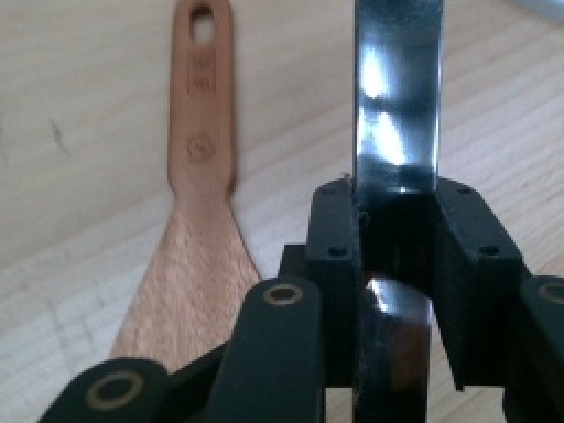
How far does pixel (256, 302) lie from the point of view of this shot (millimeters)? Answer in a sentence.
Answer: Pixel (256, 302) sits 70 millimetres from the camera.
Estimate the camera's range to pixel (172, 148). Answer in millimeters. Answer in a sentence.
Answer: Pixel (172, 148) appears at a camera distance of 189 millimetres.
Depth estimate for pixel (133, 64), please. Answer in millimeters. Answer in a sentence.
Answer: Pixel (133, 64) is at a depth of 209 millimetres.
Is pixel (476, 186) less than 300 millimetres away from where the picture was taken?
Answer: Yes.
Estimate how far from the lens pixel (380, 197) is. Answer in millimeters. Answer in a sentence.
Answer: Pixel (380, 197) is at a depth of 91 millimetres.
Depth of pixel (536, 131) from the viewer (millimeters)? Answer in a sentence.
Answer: The camera's distance to pixel (536, 131) comes out to 190 millimetres.
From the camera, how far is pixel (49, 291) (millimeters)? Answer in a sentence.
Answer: The distance between the lens and pixel (49, 291) is 186 millimetres.
